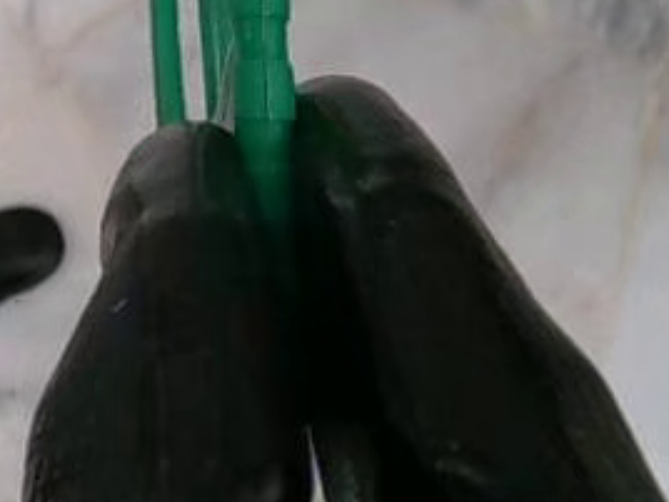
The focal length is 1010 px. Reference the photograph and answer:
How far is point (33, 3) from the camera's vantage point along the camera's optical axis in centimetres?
81.9

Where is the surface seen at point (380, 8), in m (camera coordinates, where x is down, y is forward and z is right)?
(-0.205, 0.870, 0.036)

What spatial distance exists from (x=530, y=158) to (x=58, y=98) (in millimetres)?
385

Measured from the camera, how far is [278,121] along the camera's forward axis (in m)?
0.09

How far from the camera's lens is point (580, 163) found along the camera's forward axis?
85.5 centimetres

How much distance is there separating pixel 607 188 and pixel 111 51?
0.42 meters

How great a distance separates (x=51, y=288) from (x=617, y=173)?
46.3 centimetres

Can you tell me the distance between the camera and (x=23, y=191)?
0.78 meters

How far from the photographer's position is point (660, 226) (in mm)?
852

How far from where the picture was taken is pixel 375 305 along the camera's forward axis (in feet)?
0.22

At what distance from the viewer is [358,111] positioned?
0.277 feet

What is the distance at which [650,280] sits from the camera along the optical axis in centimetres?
83.5

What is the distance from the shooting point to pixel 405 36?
86.4cm

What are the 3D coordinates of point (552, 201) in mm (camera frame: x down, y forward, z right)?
(-40, 841, 170)

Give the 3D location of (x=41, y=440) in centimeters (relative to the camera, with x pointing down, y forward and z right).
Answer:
(1.3, 6.9, -2.1)
